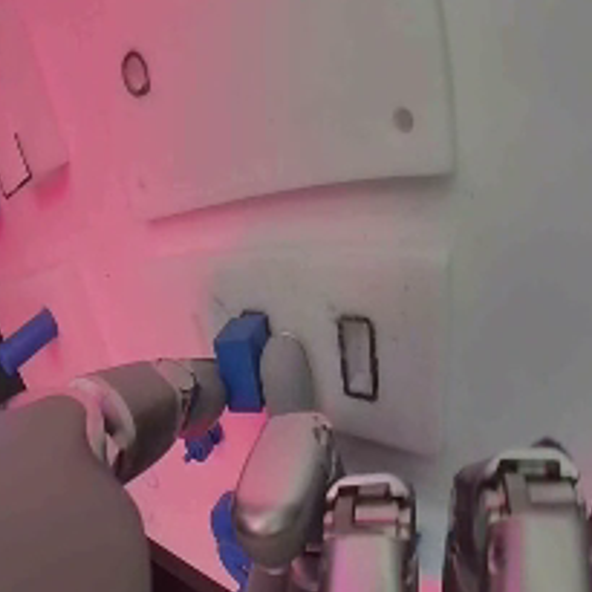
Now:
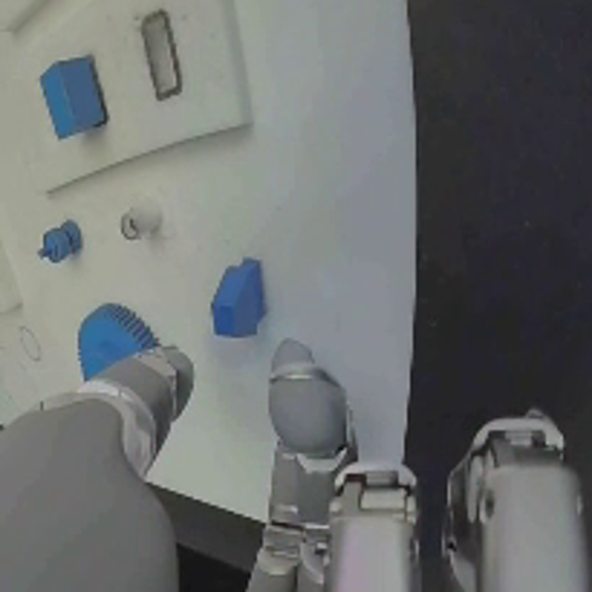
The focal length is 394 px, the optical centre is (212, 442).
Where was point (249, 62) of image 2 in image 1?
[453, 391]
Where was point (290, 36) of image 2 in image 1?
[503, 387]
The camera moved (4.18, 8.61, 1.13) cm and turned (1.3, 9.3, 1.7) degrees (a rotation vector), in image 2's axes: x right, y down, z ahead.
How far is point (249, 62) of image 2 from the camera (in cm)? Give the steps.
Same point in image 1: (453, 391)
Lens distortion: too large to triangulate
Depth by eye ≈ 10.3 cm
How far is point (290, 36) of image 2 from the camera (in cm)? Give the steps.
Same point in image 1: (503, 387)
Lens distortion: too large to triangulate
Depth by eye ≈ 9.3 cm
